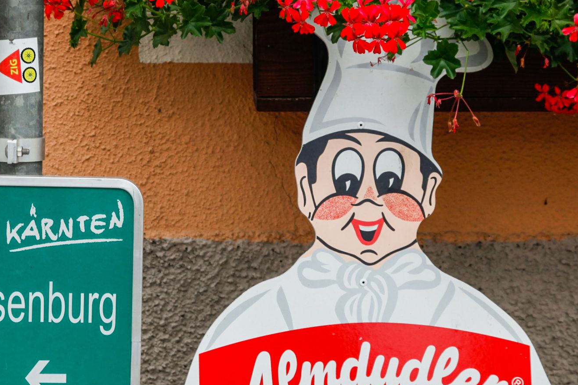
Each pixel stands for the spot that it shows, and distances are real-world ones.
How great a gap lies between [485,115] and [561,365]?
2.62 feet

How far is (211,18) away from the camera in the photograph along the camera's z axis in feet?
7.11

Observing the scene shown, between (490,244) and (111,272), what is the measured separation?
1474 millimetres

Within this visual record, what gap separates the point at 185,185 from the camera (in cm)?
268

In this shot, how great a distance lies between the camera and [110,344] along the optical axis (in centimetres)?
162

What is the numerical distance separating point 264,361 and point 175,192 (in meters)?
0.74

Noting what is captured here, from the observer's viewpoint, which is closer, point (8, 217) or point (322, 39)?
point (8, 217)

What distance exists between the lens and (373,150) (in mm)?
2153

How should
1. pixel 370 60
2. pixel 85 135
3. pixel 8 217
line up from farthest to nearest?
pixel 85 135, pixel 370 60, pixel 8 217

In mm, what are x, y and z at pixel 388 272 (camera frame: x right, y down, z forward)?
(238, 192, 2157)

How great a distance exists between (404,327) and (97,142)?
1093 mm

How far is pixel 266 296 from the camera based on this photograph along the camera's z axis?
2.15 m

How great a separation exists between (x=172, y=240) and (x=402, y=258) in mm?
805

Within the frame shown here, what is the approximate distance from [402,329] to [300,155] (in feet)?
1.59

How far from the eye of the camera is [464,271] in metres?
2.74

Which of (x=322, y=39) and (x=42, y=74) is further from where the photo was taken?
(x=322, y=39)

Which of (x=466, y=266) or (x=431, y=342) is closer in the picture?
(x=431, y=342)

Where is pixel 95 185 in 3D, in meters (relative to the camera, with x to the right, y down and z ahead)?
(-0.35, -0.01, 1.57)

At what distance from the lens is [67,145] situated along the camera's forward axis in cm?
262

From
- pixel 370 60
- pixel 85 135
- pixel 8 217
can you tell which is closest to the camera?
pixel 8 217

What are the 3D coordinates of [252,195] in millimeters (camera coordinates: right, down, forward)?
(-113, 8, 2692)

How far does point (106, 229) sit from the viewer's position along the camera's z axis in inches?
62.6

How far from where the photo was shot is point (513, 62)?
2.06 m
